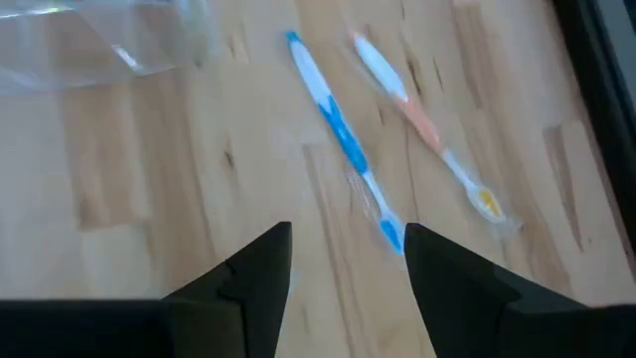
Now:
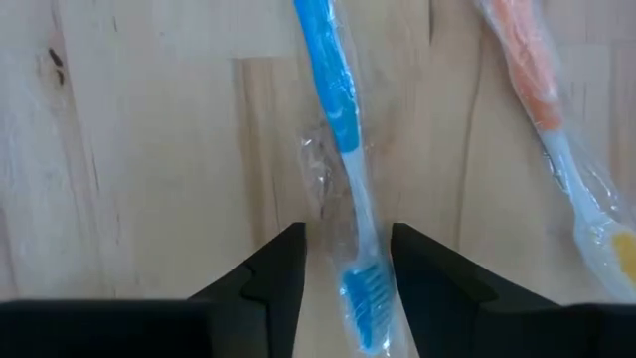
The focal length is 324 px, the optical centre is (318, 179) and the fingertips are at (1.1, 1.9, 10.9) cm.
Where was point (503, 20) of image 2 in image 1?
[409, 111]
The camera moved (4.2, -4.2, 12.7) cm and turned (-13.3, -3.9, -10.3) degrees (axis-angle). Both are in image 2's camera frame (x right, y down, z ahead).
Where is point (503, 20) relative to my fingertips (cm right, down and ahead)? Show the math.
In image 1: (409, 111)
Lens distortion: small
With the camera's turn undone = (409, 111) rotated by (13.3, 3.9, 10.3) degrees = (460, 47)
Disparity in x = 460 − 503 = -43 px
Pixels from centre = 460 − 318 = 142 px
Depth = (focal length × move right − pixels from centre × move ahead) ÷ disparity = (324 × 4.2 − 142 × 12.7) ÷ (-43) = (1360.8 − 1803.4) ÷ (-43) = -442.6 ÷ (-43) = 10.3 cm
Right of the camera = (x − centre x) × depth ÷ focal length = (503 − 318) × 10.3 ÷ 324 = 5.9 cm
Down from the camera = (y − centre y) × depth ÷ focal length = (20 − 179) × 10.3 ÷ 324 = -5.1 cm
From the fingertips = (right, down, depth) − fingertips = (5.9, -5.1, 10.3) − (1.1, 1.9, 10.9) = (4.8, -7.0, -0.6) cm
Between the fingers? no
